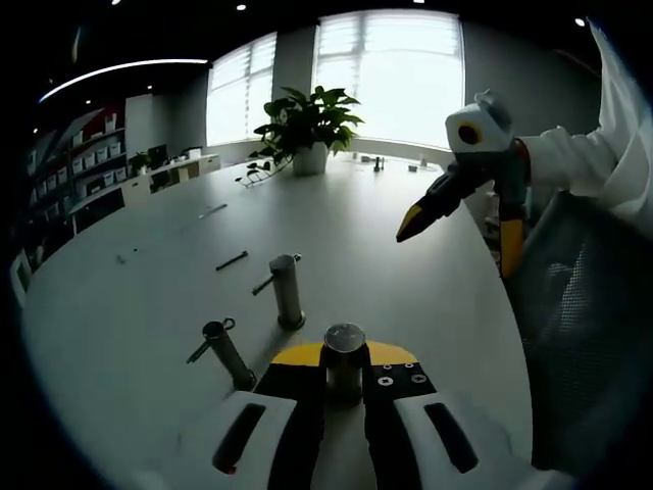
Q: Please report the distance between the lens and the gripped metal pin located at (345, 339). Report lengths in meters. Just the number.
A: 0.099
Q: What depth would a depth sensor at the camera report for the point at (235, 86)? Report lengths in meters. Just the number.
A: 2.485
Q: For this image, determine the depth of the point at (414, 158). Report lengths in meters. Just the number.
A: 2.075
